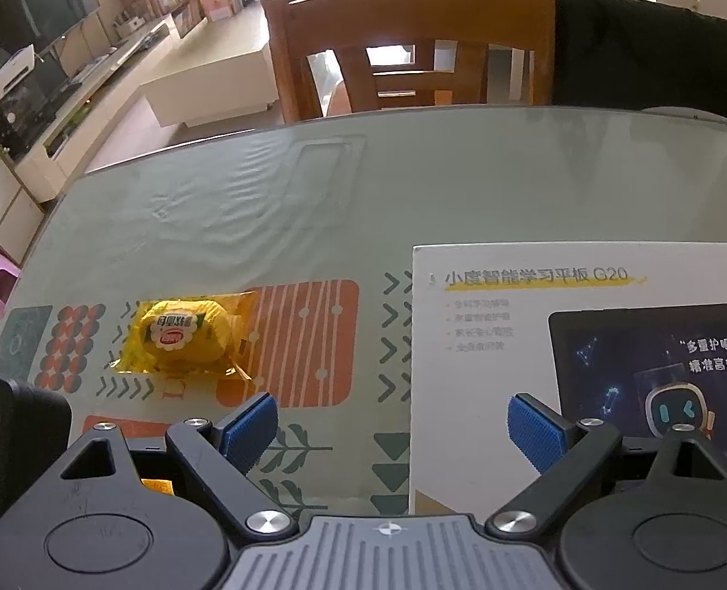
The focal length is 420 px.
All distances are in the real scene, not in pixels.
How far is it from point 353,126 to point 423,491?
1.281 ft

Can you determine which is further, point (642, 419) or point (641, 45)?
point (641, 45)

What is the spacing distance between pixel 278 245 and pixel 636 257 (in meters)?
0.279

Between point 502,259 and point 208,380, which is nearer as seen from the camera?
point 502,259

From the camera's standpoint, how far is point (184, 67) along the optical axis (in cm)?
171.6

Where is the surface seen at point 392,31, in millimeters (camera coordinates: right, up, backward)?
(35, 369, -506)

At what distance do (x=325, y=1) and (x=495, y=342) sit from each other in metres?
0.534

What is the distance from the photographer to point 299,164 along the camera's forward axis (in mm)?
420

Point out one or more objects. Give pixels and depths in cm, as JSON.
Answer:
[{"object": "brown wooden chair", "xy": [410, 41], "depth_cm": 51.3}]

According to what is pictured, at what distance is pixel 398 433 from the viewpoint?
254 millimetres

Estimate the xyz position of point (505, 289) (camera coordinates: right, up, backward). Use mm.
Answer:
(75, 3, -215)

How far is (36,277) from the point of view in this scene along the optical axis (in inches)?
16.29

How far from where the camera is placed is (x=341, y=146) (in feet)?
1.393

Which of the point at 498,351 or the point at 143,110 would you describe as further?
the point at 143,110

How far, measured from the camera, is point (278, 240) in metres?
0.362

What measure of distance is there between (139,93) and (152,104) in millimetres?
986

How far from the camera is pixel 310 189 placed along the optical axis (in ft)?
1.291

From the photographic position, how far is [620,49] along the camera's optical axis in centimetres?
41.3
